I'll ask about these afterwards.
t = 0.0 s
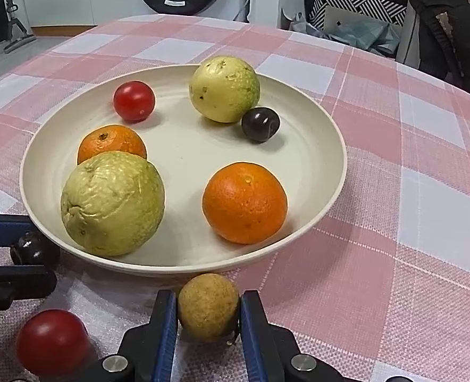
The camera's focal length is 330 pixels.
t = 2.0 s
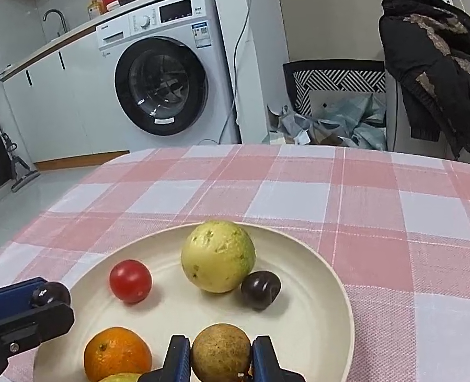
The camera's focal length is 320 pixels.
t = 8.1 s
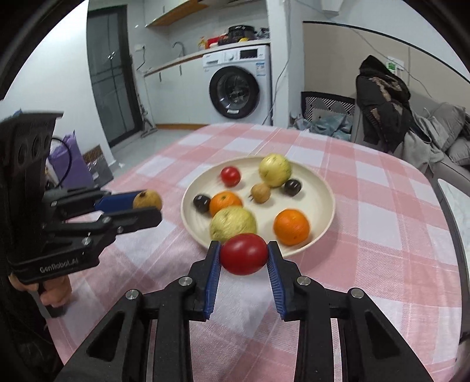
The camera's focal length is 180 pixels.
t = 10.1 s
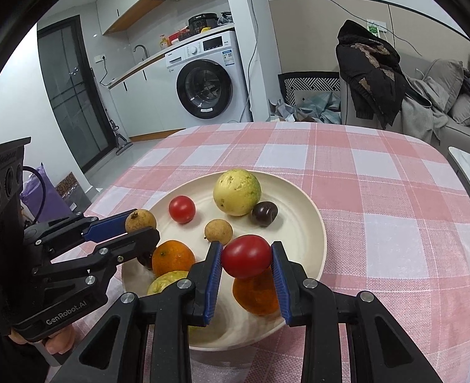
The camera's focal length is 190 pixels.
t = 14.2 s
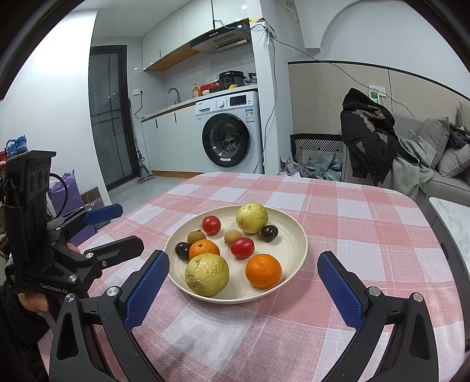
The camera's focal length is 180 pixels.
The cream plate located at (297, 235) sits 24.7 centimeters from the camera.
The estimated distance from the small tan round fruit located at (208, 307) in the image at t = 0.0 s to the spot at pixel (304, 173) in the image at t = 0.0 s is 11.6 centimeters.
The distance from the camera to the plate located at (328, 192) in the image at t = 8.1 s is 21.7 centimeters.
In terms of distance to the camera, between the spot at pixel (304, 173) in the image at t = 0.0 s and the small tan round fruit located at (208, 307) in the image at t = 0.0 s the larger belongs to the spot at pixel (304, 173) in the image at t = 0.0 s.
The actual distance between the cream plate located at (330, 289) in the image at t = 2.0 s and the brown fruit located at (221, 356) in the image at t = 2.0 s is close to 10.0 centimeters.
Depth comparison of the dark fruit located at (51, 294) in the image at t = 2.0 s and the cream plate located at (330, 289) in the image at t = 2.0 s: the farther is the cream plate.
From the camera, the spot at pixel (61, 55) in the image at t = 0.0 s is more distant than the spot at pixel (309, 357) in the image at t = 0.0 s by 28.9 centimeters.
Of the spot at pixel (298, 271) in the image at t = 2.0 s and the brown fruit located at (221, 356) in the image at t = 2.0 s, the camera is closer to the brown fruit located at (221, 356) in the image at t = 2.0 s.
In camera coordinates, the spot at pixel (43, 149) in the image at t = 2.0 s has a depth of 206.1 centimeters.
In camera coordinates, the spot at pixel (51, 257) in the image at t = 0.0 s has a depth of 13.4 centimeters.
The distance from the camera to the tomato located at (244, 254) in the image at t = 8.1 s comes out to 10.3 centimeters.
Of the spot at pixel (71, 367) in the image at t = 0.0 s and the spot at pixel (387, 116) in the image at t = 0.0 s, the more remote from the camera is the spot at pixel (387, 116) in the image at t = 0.0 s.
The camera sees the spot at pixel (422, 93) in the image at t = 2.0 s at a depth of 74.8 centimeters.
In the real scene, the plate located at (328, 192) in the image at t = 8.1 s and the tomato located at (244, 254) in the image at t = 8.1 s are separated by 16.6 centimeters, point to point.
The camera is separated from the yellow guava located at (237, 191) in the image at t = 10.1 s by 17.9 centimeters.
